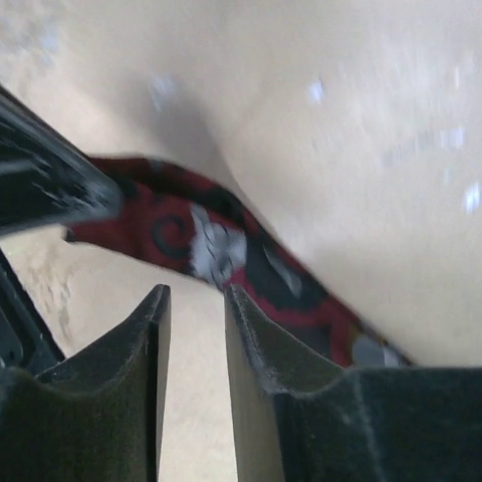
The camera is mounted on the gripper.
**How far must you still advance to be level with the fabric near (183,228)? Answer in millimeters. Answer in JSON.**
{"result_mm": 40}

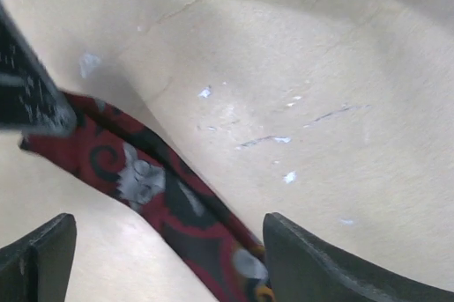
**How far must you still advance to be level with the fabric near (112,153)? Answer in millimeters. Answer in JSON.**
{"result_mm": 66}

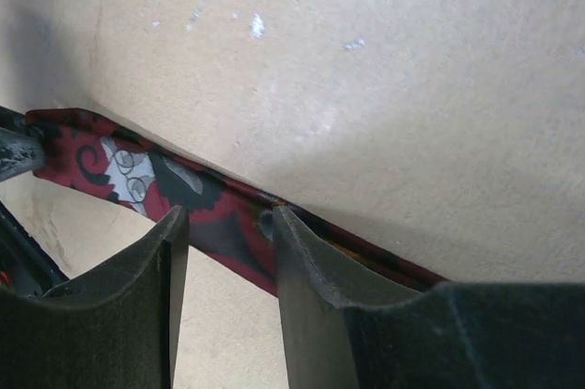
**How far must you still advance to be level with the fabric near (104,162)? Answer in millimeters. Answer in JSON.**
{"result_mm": 48}

